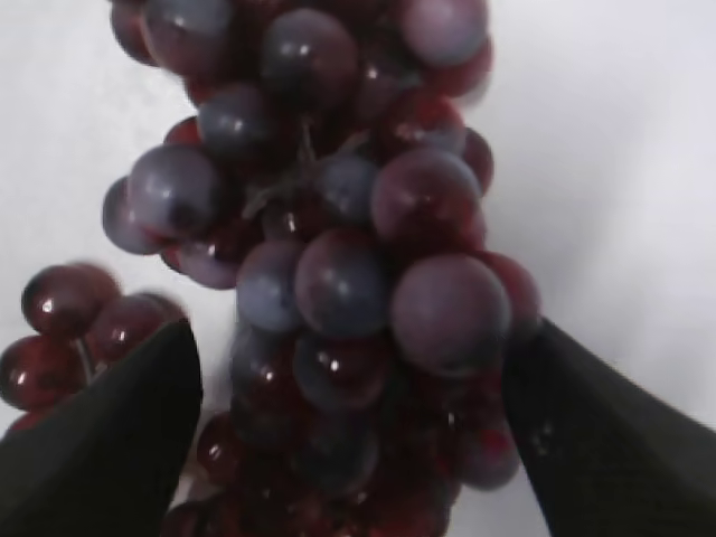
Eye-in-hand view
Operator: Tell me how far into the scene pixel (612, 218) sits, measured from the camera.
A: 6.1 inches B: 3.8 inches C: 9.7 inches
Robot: A
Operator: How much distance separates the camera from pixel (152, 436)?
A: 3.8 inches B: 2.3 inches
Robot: A
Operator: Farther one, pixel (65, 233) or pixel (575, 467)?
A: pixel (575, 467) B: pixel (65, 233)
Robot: B
